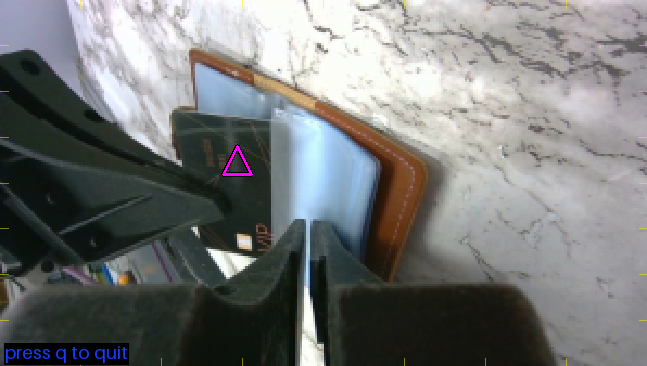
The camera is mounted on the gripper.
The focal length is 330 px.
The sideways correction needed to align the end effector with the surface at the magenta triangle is 3 centimeters to the left.
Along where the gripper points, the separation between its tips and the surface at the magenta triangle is 3 centimeters.
